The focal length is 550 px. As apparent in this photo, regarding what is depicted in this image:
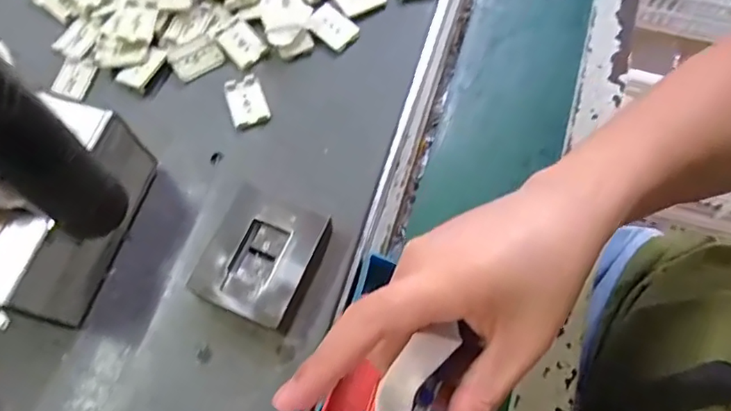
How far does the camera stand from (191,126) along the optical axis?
41.4 centimetres

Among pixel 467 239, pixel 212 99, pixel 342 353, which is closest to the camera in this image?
pixel 342 353

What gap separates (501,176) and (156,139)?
268 mm

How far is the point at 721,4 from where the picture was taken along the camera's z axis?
906mm

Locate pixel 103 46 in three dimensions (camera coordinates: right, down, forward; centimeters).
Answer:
(-20.3, -12.3, 42.3)

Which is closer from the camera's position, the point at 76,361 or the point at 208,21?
the point at 76,361

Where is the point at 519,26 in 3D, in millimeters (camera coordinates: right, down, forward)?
(135, -157, 483)

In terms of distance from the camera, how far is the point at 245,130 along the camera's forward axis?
40.8cm

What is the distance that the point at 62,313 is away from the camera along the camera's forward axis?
1.103 ft

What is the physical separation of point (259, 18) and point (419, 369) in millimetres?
314

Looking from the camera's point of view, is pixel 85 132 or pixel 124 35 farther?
pixel 124 35

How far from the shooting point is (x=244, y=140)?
0.402m

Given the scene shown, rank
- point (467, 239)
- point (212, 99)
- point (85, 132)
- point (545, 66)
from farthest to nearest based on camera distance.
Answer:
point (545, 66) > point (212, 99) > point (85, 132) > point (467, 239)

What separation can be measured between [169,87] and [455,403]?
0.320 m

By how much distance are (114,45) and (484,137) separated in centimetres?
30.1

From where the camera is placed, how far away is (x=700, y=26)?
950 mm

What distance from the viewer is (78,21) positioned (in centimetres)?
44.0

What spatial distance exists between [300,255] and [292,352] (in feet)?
0.204

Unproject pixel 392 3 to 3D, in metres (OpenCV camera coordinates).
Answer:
(0.022, -0.164, 0.444)

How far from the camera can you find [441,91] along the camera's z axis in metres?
0.489

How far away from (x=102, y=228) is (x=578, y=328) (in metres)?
0.314

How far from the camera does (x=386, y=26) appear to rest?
44.0 centimetres

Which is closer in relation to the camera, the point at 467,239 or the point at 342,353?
the point at 342,353
